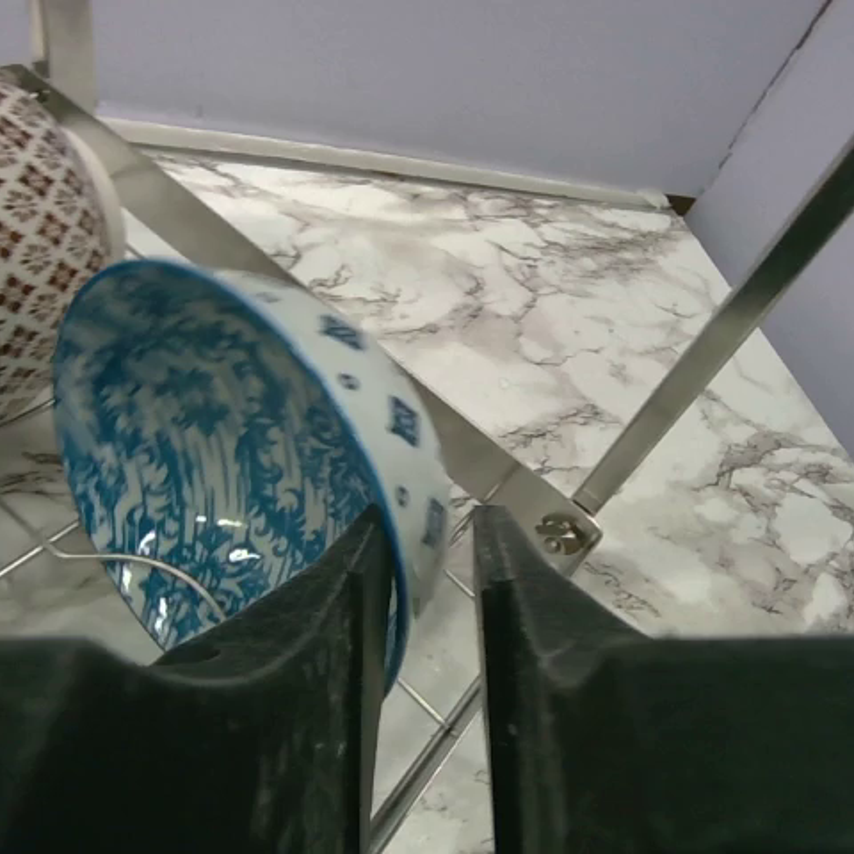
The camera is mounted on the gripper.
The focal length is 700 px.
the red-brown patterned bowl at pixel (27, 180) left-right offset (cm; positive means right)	-9.8
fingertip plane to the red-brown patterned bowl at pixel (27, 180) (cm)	7.4
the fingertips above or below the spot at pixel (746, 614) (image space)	above
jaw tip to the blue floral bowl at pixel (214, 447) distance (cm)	7.6
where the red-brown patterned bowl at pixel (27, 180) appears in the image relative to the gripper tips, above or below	above
